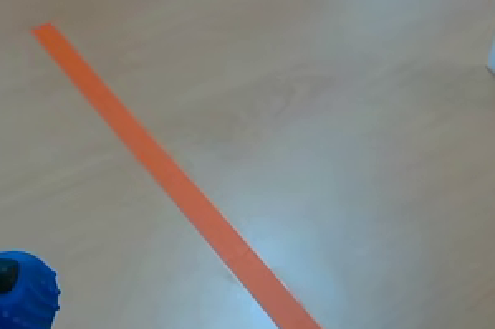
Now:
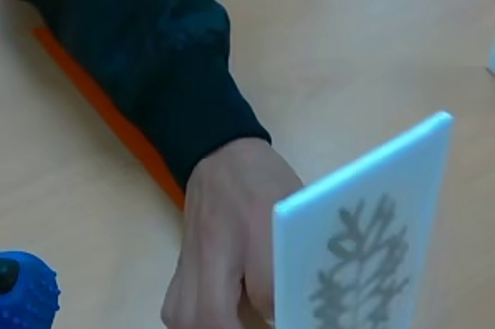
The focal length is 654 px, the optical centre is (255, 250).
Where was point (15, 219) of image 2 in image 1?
[16, 218]
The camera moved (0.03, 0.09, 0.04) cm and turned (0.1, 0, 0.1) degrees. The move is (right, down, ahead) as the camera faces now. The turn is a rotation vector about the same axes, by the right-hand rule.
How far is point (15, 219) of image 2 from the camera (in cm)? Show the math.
Match in image 1: (16, 218)
Lens distortion: small
Without the rotation = (16, 218) rotated by (-0.1, 0, -0.1) degrees = (16, 220)
Parallax in x = 16 − 15 = 1 px, too small to triangulate
Estimated depth ≈ 40.2 cm
